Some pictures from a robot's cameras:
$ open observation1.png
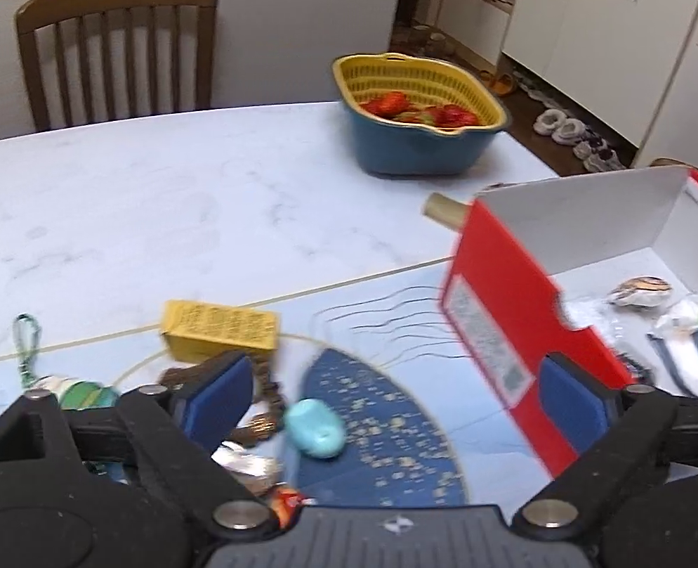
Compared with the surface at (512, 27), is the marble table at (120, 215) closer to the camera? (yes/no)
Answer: Yes.
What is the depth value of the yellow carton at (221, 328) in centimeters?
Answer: 33.5 centimetres.
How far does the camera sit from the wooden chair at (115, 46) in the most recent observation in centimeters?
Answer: 101.4 centimetres.
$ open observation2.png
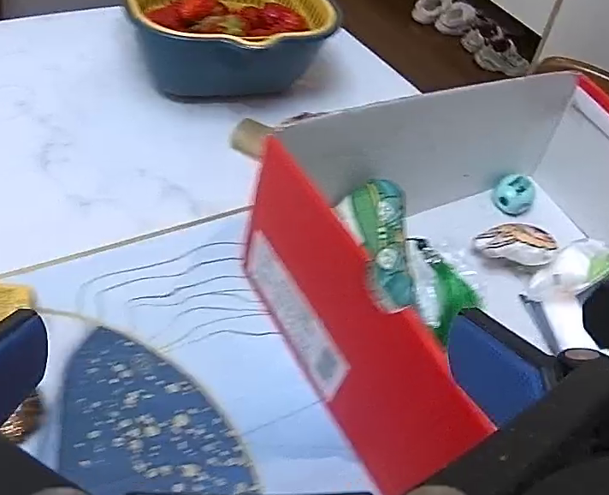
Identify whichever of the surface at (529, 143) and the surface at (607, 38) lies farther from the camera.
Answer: The surface at (607, 38).
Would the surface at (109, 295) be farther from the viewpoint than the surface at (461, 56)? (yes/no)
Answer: No.
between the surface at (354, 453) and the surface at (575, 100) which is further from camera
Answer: The surface at (575, 100).
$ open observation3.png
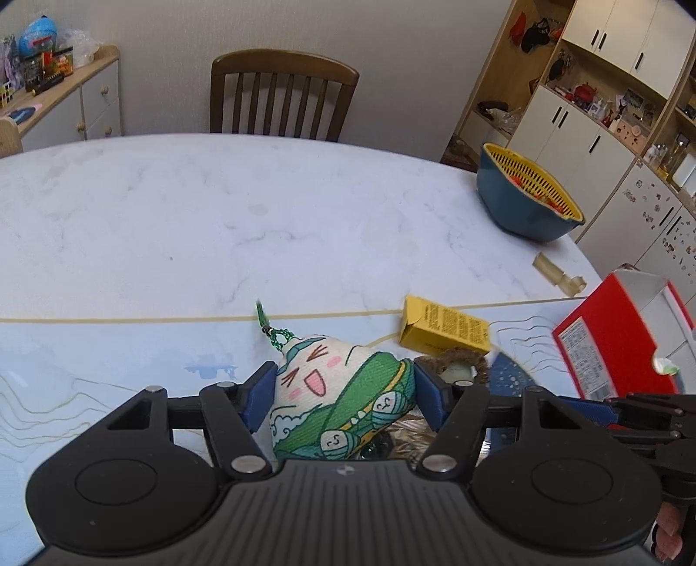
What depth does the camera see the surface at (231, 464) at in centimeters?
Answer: 5.9 centimetres.
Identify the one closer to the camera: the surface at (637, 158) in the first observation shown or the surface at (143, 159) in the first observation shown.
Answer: The surface at (143, 159) in the first observation shown.
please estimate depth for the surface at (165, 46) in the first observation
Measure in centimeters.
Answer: 106.4 centimetres.
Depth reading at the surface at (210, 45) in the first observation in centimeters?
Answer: 105.6 centimetres.
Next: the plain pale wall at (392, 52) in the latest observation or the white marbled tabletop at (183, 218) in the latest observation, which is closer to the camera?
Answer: The white marbled tabletop.
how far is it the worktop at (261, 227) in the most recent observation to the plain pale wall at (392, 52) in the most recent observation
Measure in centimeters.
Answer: 99.1 centimetres.
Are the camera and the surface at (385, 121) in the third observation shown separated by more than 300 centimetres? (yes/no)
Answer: No.
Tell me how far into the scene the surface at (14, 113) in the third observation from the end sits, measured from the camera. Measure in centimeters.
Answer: 103.2 centimetres.
